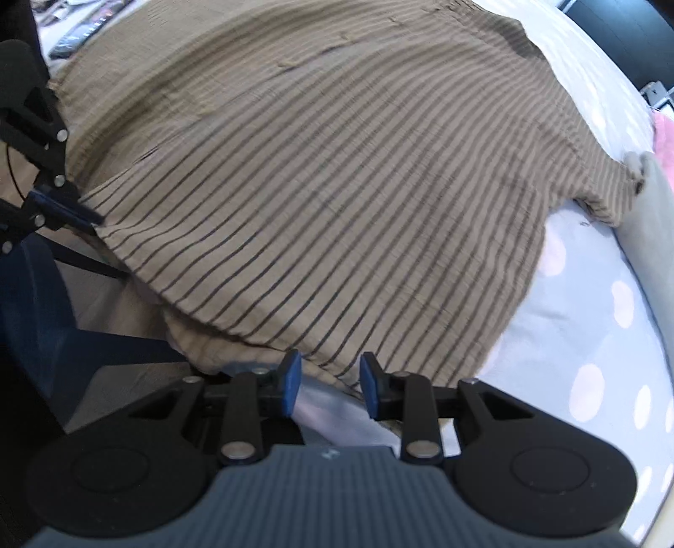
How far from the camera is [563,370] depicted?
0.629 feet

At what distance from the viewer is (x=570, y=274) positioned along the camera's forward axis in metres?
0.219

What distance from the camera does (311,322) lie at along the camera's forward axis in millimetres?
176

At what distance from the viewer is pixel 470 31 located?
1.025 ft

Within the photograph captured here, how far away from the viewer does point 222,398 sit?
0.246 feet

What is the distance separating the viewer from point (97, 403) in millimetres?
532

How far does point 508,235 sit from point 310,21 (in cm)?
29.7

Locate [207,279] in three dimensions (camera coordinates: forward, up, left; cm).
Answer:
(17.2, -0.6, 7.3)

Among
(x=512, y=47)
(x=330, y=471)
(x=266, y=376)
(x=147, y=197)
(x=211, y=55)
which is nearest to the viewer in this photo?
(x=330, y=471)

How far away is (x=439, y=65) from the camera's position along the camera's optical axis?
264 mm

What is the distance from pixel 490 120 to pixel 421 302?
214mm

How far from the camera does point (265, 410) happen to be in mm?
78

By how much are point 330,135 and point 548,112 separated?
330 mm

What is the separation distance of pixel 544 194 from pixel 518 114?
0.360 ft

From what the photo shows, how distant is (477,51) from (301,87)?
28.0 centimetres

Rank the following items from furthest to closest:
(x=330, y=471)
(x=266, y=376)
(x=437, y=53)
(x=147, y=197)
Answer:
(x=437, y=53) > (x=147, y=197) > (x=266, y=376) > (x=330, y=471)

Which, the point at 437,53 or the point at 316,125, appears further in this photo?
the point at 437,53

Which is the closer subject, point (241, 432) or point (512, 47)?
point (241, 432)

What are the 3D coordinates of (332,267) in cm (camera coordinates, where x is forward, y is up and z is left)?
(19.1, 0.2, -0.2)

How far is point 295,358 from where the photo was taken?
0.109m

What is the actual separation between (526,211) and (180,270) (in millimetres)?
281

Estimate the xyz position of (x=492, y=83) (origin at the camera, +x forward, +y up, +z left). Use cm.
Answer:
(27.7, 22.6, -19.8)

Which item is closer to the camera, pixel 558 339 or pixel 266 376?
pixel 266 376
